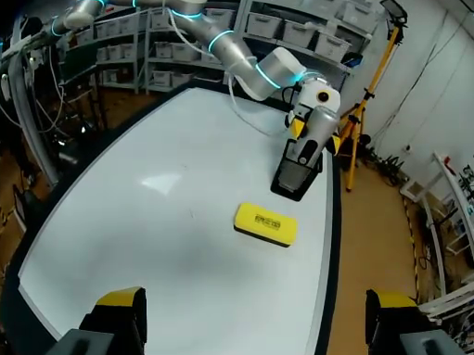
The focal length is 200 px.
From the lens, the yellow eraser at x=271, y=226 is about 33.8 centimetres away.
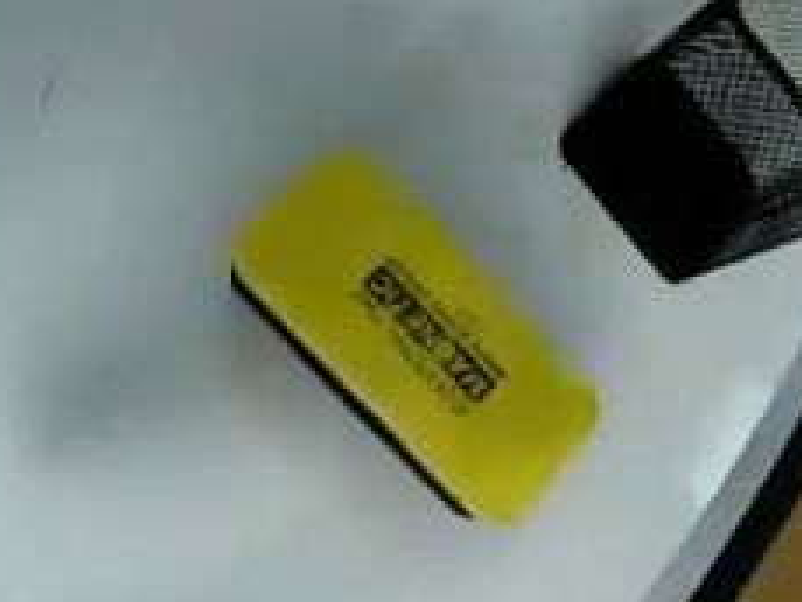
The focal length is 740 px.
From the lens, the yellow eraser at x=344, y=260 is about 19.5 centimetres away.
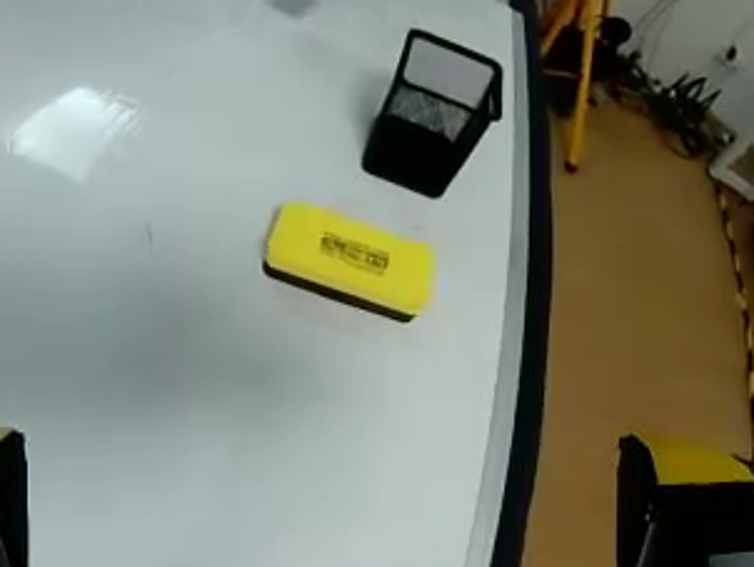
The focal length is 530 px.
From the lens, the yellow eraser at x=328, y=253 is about 33.7 centimetres away.
